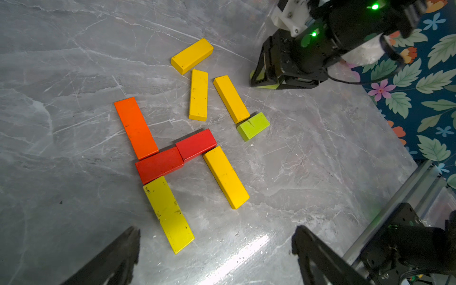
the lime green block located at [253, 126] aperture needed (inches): 1.2
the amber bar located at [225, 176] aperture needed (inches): 1.3
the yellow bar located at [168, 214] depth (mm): 207
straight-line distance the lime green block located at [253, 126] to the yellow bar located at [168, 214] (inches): 7.6
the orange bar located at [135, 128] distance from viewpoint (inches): 9.0
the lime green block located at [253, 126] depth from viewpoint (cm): 29.4
